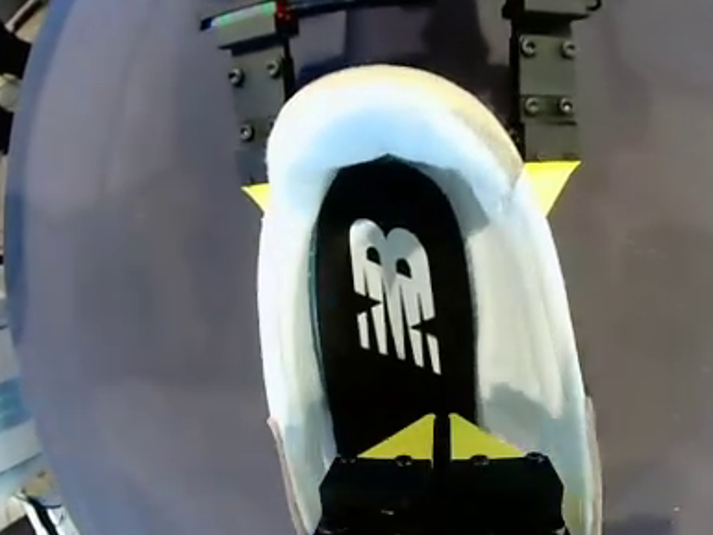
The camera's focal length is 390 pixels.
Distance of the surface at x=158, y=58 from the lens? ~0.211 metres.
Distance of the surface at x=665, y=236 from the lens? ~0.146 metres.
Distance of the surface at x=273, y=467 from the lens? ~0.196 metres.
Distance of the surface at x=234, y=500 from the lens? ~0.204 metres.
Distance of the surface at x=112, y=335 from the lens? ~0.222 metres.
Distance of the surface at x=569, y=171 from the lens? ~0.115 metres.
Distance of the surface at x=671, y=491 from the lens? ~0.143 metres.
